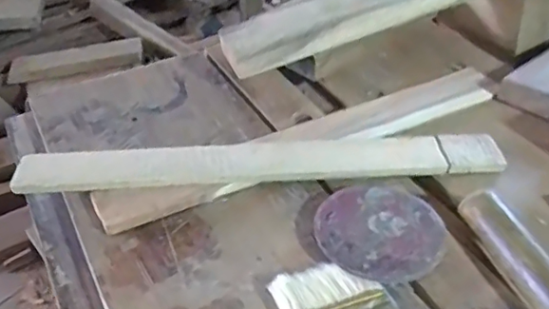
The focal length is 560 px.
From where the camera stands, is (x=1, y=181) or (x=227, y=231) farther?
(x=1, y=181)

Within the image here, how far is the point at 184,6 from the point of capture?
222.9 cm

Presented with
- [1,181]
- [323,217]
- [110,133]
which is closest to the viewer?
[323,217]

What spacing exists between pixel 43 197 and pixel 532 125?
1.477 ft

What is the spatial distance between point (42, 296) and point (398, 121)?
3.929 ft

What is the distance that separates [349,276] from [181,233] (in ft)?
0.45

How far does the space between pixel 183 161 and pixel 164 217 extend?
0.173 ft

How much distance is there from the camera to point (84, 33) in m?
2.18

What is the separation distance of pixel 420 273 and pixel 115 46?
1.63 meters

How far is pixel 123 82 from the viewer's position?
61.1 cm

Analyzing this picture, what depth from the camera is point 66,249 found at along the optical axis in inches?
17.50

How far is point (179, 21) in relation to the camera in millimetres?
2298

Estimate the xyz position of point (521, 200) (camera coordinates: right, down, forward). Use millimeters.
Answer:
(201, 38, 480)

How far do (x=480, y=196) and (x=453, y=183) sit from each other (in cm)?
4.9

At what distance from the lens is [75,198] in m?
0.46

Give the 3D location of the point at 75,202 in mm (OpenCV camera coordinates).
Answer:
(-167, 41, 460)

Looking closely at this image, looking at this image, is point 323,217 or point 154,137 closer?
point 323,217

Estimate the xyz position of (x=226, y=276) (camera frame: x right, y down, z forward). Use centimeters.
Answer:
(-3.5, 9.0, 41.3)

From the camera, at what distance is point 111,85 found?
0.61 metres

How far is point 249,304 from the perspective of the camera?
39.3cm

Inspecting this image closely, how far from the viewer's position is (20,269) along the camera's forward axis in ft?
4.96

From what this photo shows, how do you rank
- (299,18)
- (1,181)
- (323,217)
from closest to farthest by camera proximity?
(323,217) < (299,18) < (1,181)
